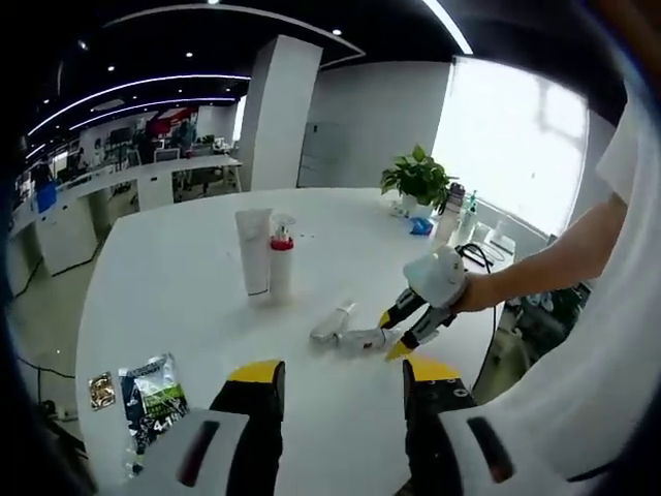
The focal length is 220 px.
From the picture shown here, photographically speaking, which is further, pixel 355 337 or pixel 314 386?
pixel 355 337

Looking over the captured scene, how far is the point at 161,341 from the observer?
0.257 meters

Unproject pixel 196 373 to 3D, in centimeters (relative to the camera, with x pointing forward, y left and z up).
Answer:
(23.9, 21.1, -16.4)

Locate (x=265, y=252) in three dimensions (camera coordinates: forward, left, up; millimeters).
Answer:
(354, 125, 15)

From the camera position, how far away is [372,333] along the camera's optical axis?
35.9 cm

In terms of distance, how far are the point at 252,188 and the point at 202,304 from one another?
8.386ft

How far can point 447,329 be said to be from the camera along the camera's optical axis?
42.7 cm

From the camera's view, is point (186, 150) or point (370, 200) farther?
point (186, 150)

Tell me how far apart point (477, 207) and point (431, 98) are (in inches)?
55.14

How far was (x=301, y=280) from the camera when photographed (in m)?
0.486

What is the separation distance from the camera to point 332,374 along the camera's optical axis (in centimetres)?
30.0

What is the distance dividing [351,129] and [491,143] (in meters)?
1.930

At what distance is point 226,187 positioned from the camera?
3049mm

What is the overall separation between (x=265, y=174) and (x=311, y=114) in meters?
1.639

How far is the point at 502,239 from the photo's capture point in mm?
1255

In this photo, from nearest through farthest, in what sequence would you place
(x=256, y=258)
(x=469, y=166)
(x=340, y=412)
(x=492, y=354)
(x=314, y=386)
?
(x=340, y=412) < (x=314, y=386) < (x=256, y=258) < (x=492, y=354) < (x=469, y=166)

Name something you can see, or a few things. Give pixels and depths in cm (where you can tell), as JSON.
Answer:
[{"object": "tube", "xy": [252, 251], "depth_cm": 33.6}, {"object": "snack packet", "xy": [155, 398]}, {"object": "potted plant", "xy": [418, 178], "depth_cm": 93.1}, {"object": "held bottle", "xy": [362, 339], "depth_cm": 35.3}, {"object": "red-collared bottle", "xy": [281, 267], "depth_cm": 37.1}]

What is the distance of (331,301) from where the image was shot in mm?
447
